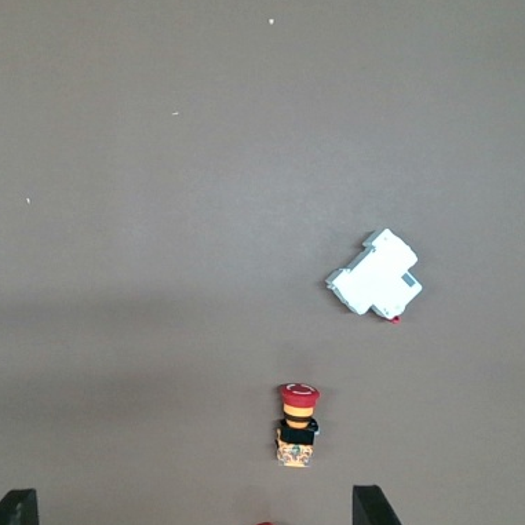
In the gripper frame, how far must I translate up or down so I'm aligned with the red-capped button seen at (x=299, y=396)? 7.1 centimetres down.
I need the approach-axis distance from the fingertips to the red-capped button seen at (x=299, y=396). About 34.6 centimetres.
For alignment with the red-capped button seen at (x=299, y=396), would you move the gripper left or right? Right!
